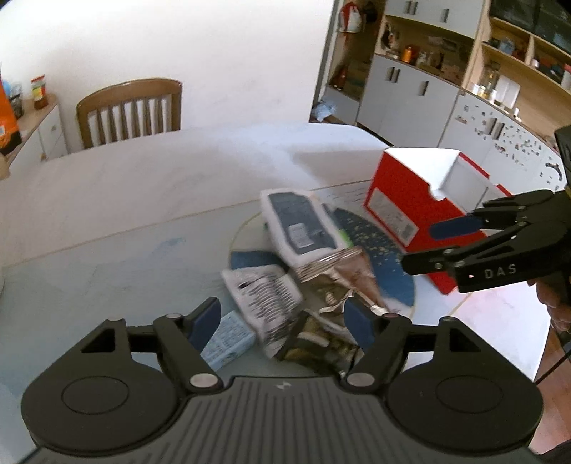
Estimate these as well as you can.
depth from camera for pixel (279, 413)
No need to be exact. Maybe 0.05 m.
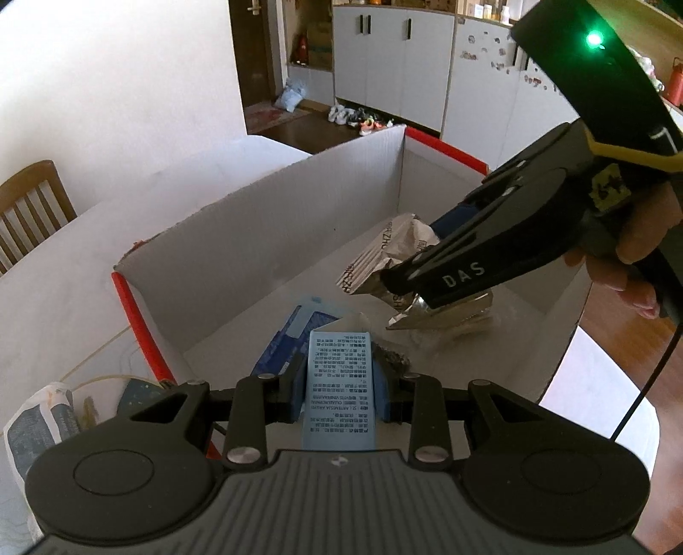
depth from camera for pixel (378, 100)
No need to be exact. Maybe 1.97 m.
